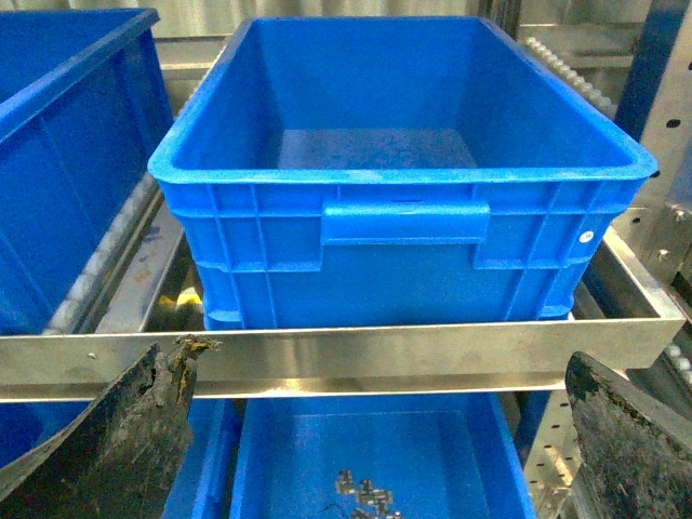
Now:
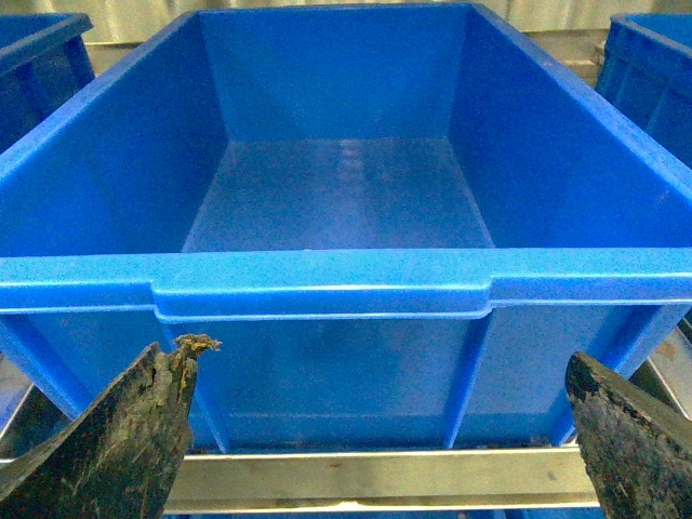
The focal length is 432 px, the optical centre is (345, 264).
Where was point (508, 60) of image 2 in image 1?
[507, 62]
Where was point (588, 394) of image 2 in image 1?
on the gripper
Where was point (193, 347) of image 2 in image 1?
on the gripper
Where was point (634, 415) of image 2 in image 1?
on the gripper
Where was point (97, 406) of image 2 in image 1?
on the gripper
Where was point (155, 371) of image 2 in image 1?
on the gripper
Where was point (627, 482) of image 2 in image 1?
on the gripper
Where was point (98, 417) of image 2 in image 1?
on the gripper
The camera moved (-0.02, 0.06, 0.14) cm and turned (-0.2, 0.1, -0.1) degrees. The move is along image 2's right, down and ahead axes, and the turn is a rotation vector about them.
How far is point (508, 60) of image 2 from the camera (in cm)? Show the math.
In image 1: (507, 62)
Lens distortion: small
With the camera's turn undone = (507, 62) rotated by (0.2, -0.1, 0.1) degrees = (507, 61)
Shift in x = 507 − 508 = -1 px, too small to triangulate
Depth ≈ 37.6 cm
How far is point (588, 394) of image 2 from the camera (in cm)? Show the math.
In image 1: it moves with the camera, so can't triangulate
Depth ≈ 9.0 cm
